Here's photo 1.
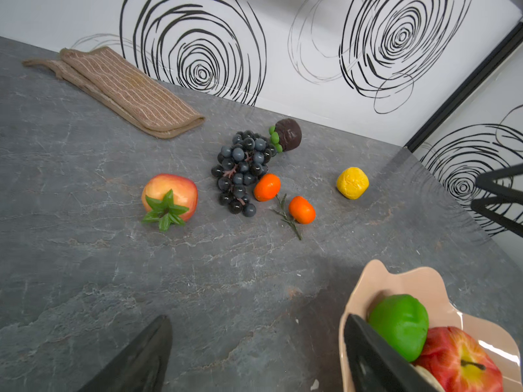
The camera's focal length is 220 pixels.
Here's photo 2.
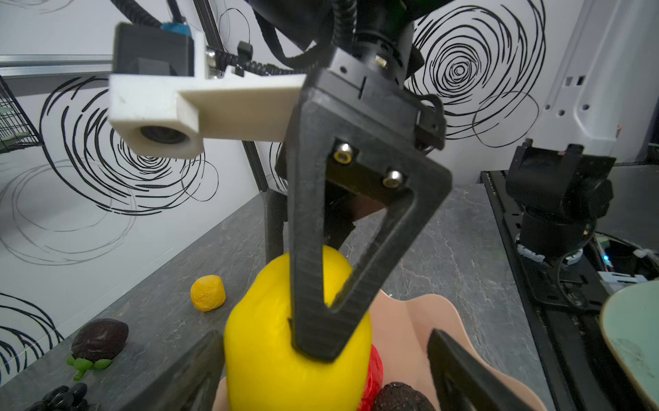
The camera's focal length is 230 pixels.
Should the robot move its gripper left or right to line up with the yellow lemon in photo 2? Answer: Left
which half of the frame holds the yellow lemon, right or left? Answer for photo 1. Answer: Right
